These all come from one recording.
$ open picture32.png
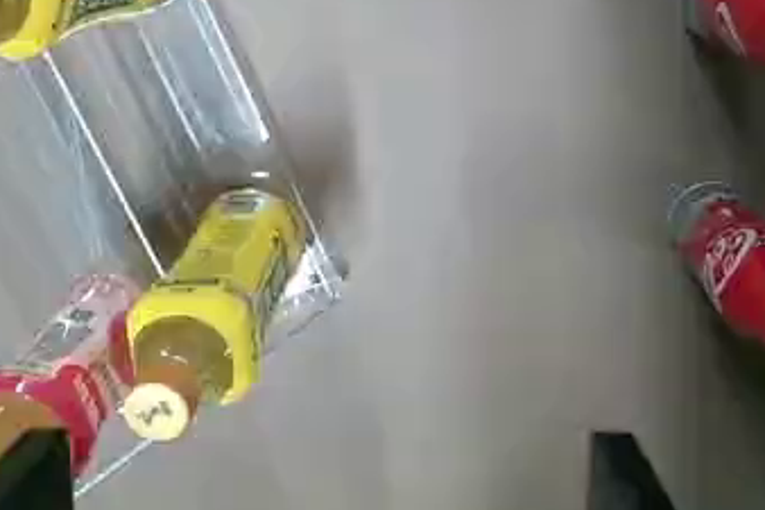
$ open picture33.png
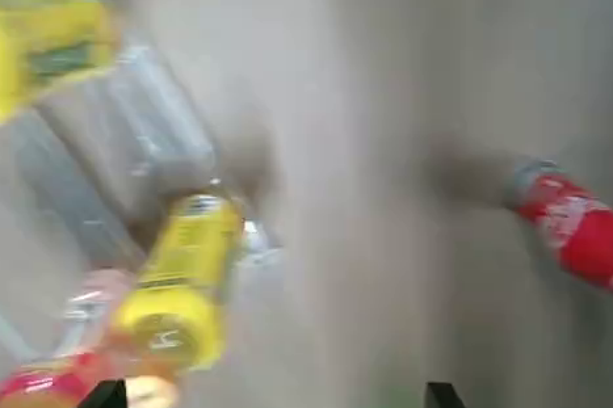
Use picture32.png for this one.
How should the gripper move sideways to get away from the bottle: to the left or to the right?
right
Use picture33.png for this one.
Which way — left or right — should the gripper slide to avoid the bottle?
left
